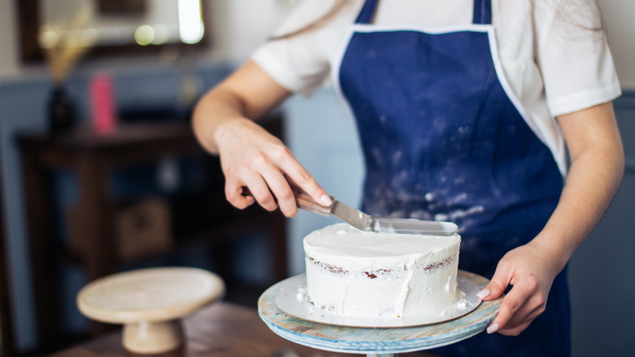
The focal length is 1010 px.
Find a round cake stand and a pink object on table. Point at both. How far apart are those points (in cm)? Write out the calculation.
Round cake stand: at (151, 303), depth ≈ 156.7 cm
Pink object on table: at (102, 103), depth ≈ 264.4 cm
Gap in the image plane ≈ 49.3 cm
Depth gap = 264.4 − 156.7 = 107.7 cm
Total distance = √(gap in the image plane² + depth gap²) = √(49.3² + 107.7²) = 118.4 cm
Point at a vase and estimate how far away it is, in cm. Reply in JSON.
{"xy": [60, 111], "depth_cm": 256.9}
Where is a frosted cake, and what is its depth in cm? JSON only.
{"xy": [380, 272], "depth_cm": 130.2}
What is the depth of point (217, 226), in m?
2.893
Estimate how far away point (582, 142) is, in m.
1.408
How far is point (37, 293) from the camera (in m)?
2.597
